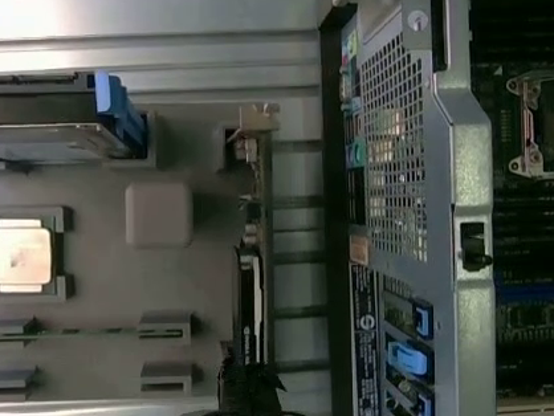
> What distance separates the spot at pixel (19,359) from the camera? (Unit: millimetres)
About 345mm.
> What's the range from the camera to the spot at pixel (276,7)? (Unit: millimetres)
Roughly 376mm.
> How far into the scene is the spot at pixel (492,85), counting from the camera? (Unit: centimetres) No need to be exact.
It's about 38cm away.
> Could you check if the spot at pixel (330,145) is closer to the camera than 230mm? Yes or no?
no
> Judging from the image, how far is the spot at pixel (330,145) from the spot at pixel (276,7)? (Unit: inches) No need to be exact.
I get 4in.
